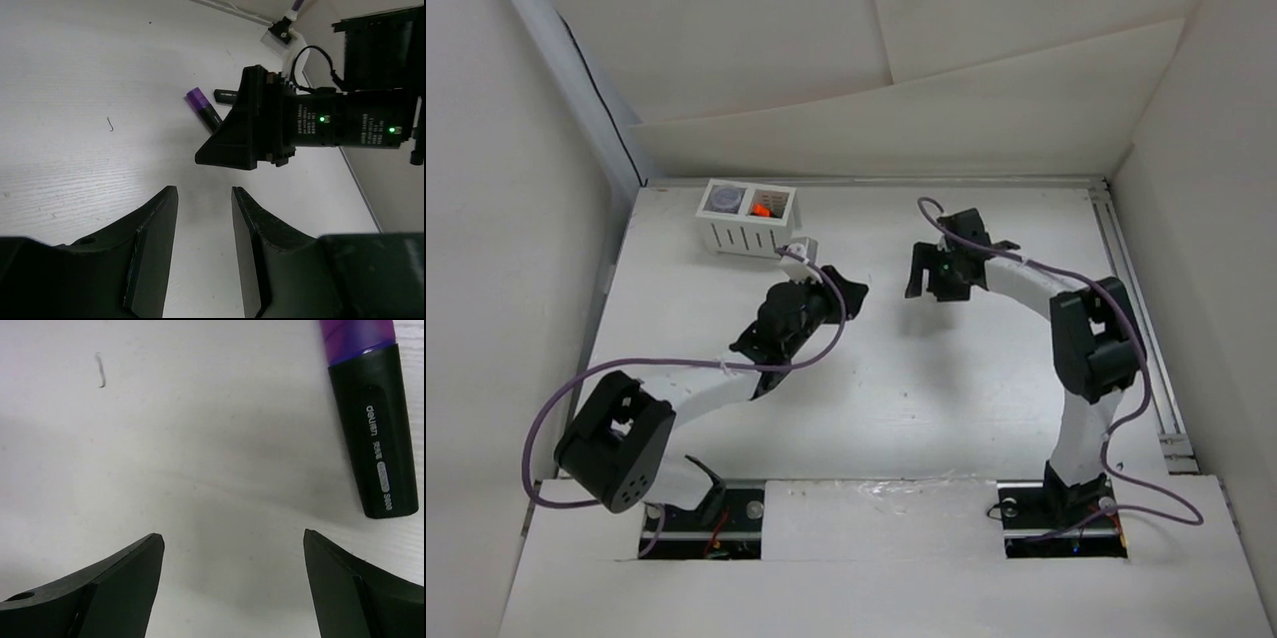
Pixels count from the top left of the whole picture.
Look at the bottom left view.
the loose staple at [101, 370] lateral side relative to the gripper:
left
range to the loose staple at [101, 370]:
17.6 cm
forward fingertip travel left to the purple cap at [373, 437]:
2.1 cm
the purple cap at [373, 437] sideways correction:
6.1 cm right
